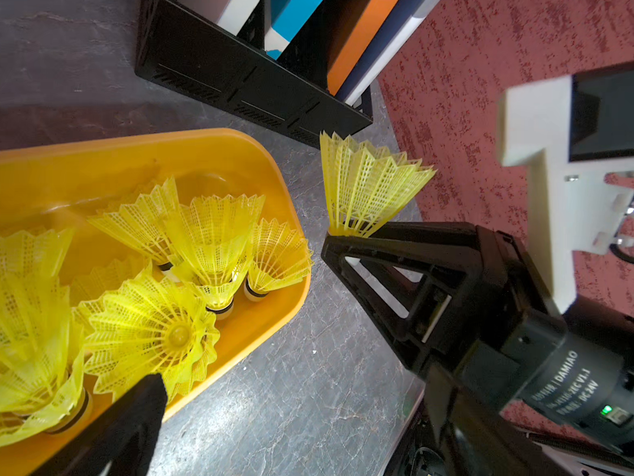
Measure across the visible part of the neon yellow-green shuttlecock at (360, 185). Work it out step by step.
Physical size ≈ 5.1 cm
Opposite edges: (324, 183), (419, 190)
Size in the image = √((419 − 324)² + (190 − 183)²) = 95 px
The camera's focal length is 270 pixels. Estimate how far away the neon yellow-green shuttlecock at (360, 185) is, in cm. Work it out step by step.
Depth = focal length × physical size ÷ size in the image = 270 × 5.1 ÷ 95 = 14.5 cm
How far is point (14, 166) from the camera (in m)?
0.145
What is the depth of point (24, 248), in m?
0.147
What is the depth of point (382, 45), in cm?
25.3
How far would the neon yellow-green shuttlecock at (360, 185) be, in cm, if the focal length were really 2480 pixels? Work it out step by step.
Depth = focal length × physical size ÷ size in the image = 2480 × 5.1 ÷ 95 = 133.1 cm
